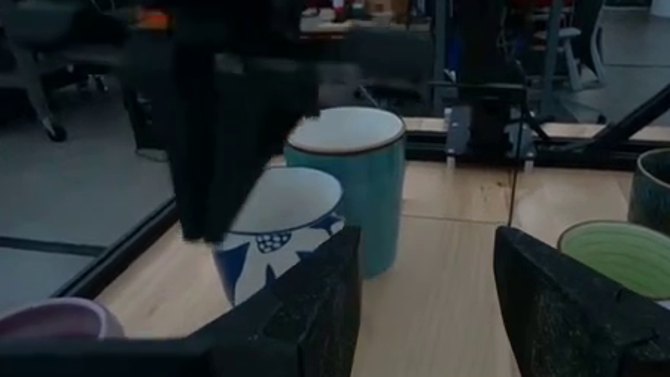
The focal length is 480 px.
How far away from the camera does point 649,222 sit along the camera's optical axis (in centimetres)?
37.5

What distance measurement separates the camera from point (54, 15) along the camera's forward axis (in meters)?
0.213

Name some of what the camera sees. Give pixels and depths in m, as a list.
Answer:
- patterned white mug (271, 224): 0.283 m

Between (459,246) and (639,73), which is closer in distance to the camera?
(459,246)

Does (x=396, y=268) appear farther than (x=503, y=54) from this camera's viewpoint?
No

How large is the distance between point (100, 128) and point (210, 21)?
374.0 centimetres

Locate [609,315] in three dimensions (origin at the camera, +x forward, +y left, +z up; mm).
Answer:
(63, -38, -17)

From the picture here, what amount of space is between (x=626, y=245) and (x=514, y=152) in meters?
0.343

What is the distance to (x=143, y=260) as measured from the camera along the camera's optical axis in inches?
20.32

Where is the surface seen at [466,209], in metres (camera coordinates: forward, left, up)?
(0.557, -0.156, -0.025)

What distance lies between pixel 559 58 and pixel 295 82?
2.599 metres

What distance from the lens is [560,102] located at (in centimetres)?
275.4

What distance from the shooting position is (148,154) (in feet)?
10.324

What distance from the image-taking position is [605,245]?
325mm

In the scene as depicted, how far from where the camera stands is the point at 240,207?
0.221 metres

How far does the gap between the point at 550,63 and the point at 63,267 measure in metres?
2.396

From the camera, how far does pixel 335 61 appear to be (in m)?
0.199
